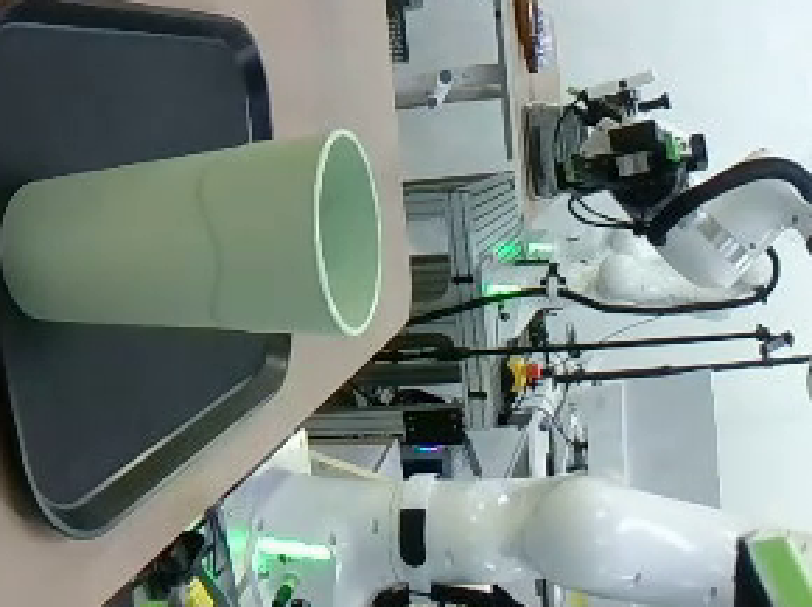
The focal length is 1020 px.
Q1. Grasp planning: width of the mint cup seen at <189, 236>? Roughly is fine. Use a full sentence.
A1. The mint cup seen at <189, 236> has a width of 7 centimeters.

